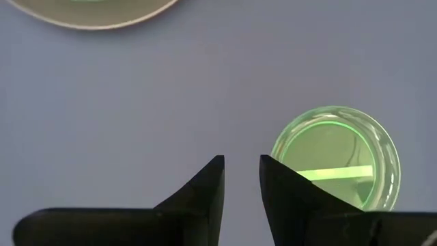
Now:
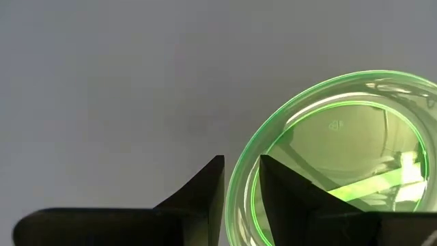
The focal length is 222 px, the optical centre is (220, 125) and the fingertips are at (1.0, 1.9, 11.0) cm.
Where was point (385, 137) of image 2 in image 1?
[354, 148]
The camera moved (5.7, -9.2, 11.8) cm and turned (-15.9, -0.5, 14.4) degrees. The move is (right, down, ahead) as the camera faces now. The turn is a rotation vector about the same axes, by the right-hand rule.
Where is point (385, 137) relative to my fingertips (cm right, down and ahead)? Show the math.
Same point in image 1: (354, 148)
Lens distortion: small
Without the rotation = (354, 148) rotated by (15.9, 0.5, -14.4) degrees = (355, 51)
Disparity in y = 51 − 137 = -86 px
Pixels from centre = 51 − 125 = -74 px
Depth = (focal length × move down − pixels from centre × move ahead) ÷ disparity = (222 × (-9.2) − (-74) × 11.8) ÷ (-86) = (-2042.4 − (-873.2)) ÷ (-86) = -1169.2 ÷ (-86) = 13.6 cm
Right of the camera ≈ 10.3 cm
Down from the camera ≈ 0.8 cm
Offset = (right, down, depth) − fingertips = (10.3, 0.8, 13.6) − (1.0, 1.9, 11.0) = (9.3, -1.1, 2.6) cm
Between the fingers? no
